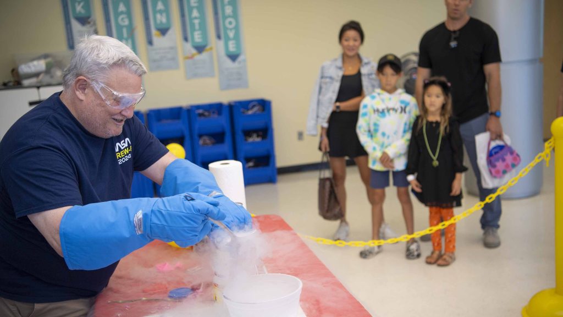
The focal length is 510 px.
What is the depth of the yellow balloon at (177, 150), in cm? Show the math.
Endpoints: (168, 144), (185, 158)
True span ≈ 11.4 cm
Span in pixels = sqrt((185 - 168)^2 + (158 - 144)^2) = 22 px
Depth = focal length * true span / span in pixels = 510 * 11.4 / 22 = 264.3 cm
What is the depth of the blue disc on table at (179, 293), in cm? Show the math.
Endpoints: (167, 294), (193, 292)
True span ≈ 7.7 cm
Span in pixels = sqrt((193 - 167)^2 + (294 - 292)^2) = 26 px
Depth = focal length * true span / span in pixels = 510 * 7.7 / 26 = 151.0 cm
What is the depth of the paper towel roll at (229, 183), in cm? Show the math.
Endpoints: (234, 159), (234, 202)
True span ≈ 15.4 cm
Span in pixels = 202 - 159 = 43 px
Depth = focal length * true span / span in pixels = 510 * 15.4 / 43 = 182.7 cm
